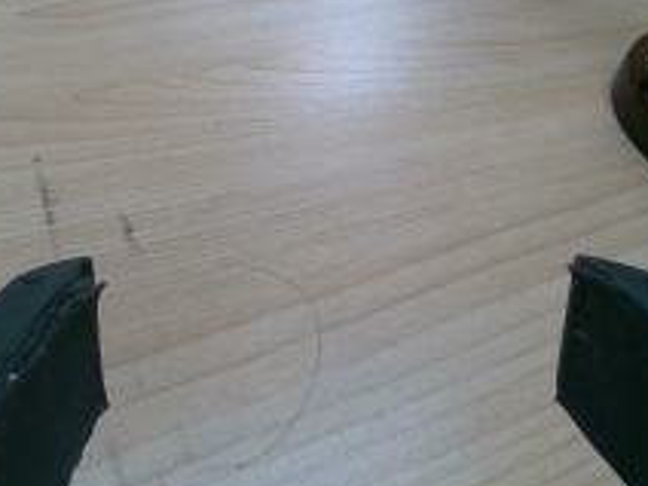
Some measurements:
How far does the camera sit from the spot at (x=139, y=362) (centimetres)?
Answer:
16.5 centimetres
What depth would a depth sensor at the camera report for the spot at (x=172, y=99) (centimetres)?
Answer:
22.9 centimetres
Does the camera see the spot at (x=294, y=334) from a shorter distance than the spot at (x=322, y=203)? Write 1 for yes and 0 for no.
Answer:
1
